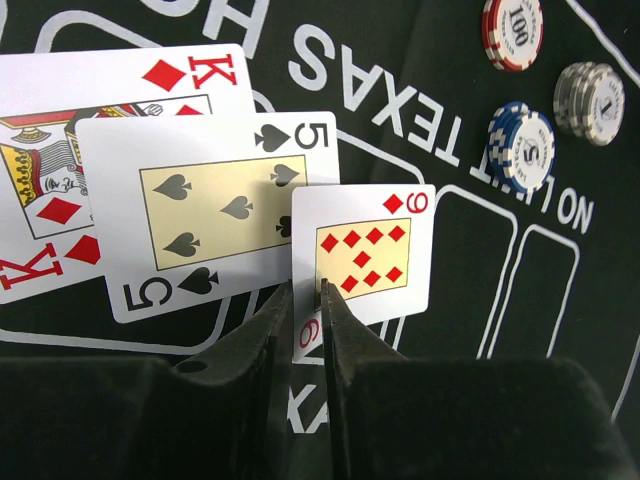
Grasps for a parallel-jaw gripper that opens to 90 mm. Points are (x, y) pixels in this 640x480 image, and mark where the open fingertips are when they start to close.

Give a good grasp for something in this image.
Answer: [[505, 211], [512, 79]]

